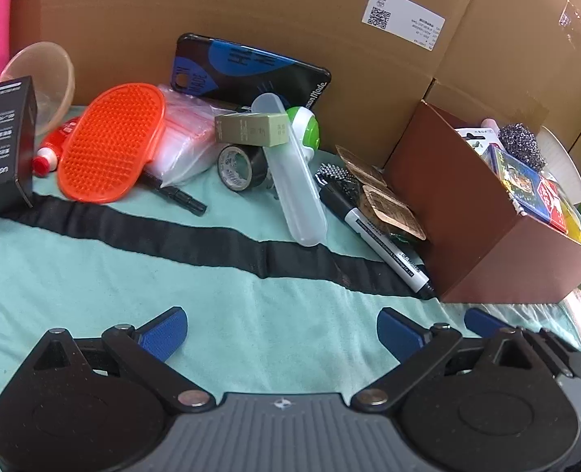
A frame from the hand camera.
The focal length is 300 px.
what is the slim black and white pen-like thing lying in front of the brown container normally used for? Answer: writing
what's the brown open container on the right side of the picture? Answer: box
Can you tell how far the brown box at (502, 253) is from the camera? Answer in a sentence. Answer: The camera is separated from the brown box at (502, 253) by 18.2 centimeters.
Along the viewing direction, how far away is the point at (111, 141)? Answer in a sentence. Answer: The depth of the point at (111, 141) is 19.1 centimeters.
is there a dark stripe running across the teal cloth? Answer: yes, a dark stripe runs across the teal cloth.
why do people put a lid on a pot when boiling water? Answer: it keeps the heat in so the water boils faster.
